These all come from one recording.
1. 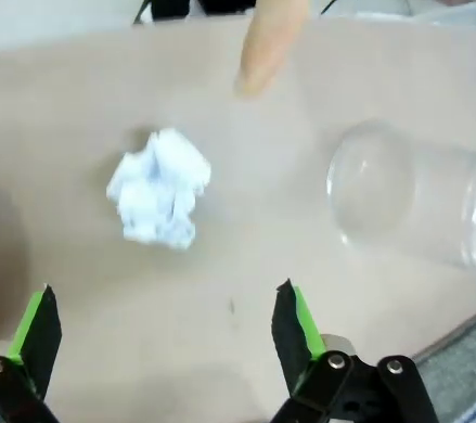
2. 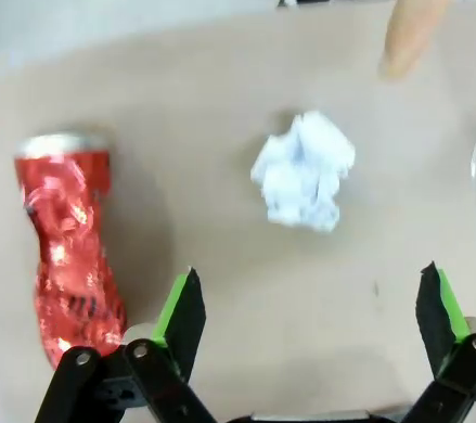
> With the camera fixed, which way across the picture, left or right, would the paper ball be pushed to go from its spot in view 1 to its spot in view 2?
right
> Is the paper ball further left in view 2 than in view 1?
no
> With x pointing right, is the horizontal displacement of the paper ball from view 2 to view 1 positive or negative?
negative
